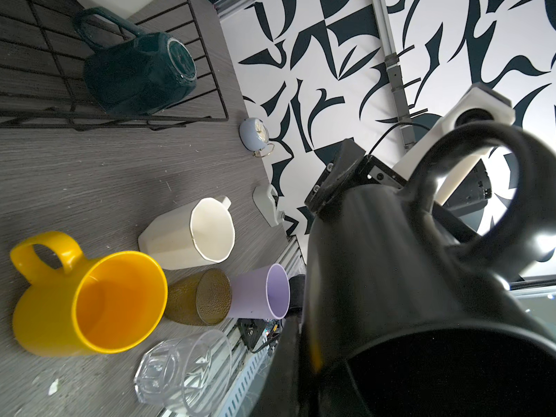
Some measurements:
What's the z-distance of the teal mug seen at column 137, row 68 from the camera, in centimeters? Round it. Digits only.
29

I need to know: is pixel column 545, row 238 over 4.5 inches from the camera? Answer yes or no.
no

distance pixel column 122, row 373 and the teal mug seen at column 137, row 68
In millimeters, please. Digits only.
337

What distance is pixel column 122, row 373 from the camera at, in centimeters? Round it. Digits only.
31

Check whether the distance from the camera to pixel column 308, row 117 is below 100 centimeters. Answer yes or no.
yes

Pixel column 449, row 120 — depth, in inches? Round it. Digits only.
6

